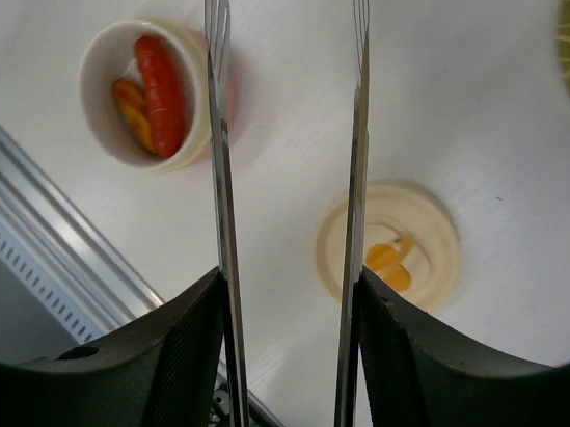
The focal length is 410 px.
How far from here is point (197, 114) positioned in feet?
0.949

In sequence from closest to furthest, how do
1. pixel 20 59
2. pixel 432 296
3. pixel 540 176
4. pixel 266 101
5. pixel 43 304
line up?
pixel 540 176, pixel 432 296, pixel 266 101, pixel 20 59, pixel 43 304

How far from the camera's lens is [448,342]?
3.14 inches

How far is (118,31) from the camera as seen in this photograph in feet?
0.979

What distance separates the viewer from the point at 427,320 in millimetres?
93

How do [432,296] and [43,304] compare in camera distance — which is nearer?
[432,296]

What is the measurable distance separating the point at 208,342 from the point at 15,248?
0.454 metres

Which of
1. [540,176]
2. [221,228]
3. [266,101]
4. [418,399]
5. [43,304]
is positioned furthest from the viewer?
[43,304]

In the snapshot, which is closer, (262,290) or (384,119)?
(384,119)

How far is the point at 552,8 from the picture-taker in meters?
0.252

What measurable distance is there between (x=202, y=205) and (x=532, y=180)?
266mm

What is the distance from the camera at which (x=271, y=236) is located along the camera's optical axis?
357 millimetres

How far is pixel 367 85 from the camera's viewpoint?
0.983 feet

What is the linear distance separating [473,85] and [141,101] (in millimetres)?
255

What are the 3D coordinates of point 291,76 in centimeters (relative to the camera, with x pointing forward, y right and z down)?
(31.8, 0.5, -10.7)

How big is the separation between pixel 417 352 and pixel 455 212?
0.252m

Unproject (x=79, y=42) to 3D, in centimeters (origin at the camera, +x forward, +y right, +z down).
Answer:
(37.5, -18.7, -15.6)

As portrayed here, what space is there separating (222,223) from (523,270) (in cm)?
24.8

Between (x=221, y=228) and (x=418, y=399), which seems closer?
(x=418, y=399)

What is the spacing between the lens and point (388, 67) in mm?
293

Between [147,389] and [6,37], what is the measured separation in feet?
1.512

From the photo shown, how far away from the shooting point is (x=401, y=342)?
0.269 ft

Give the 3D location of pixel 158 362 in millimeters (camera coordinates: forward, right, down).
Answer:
(72, -22, 26)
